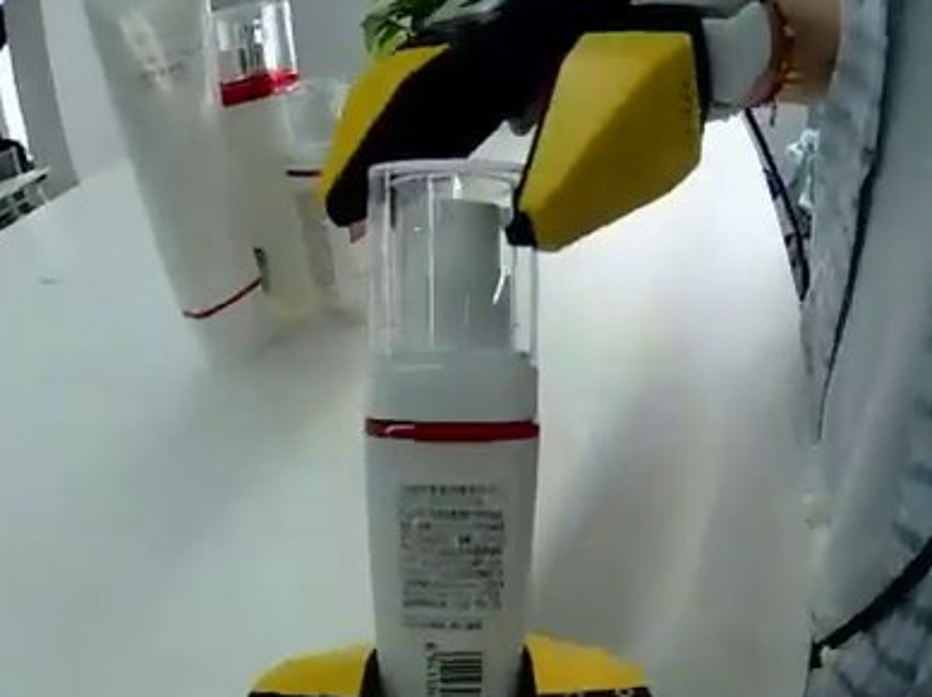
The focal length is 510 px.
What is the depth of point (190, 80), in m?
0.154
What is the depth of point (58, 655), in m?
0.120
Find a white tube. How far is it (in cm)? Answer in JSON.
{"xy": [454, 295], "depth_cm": 7.8}
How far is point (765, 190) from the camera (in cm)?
44.0
